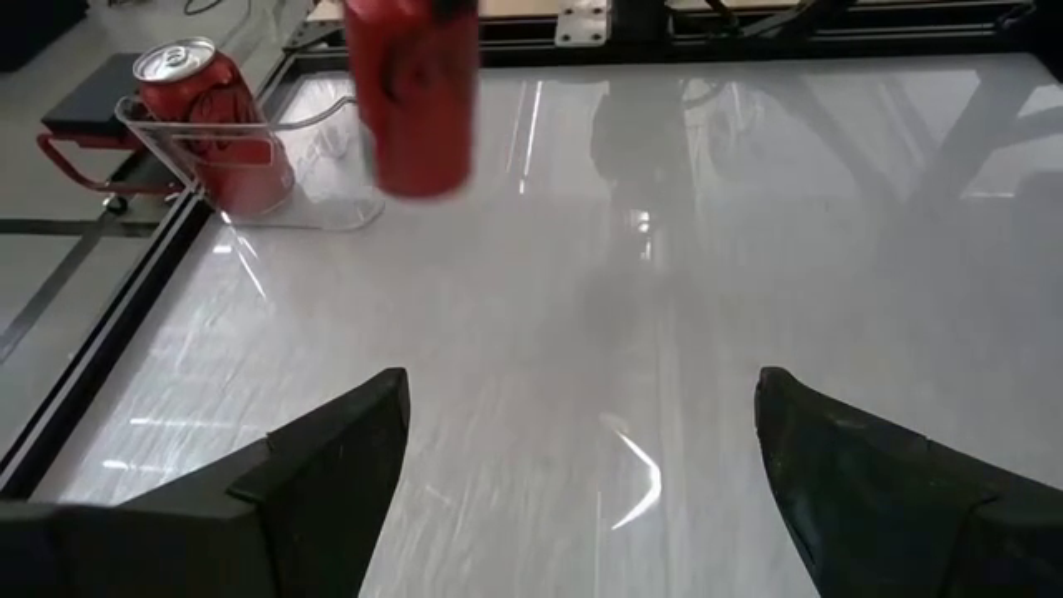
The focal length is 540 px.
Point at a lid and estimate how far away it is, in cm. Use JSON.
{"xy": [175, 58], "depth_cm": 36.2}
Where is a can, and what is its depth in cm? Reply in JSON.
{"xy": [193, 85], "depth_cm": 35.6}
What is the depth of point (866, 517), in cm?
7.4
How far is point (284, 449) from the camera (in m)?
0.071
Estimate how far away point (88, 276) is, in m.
1.797
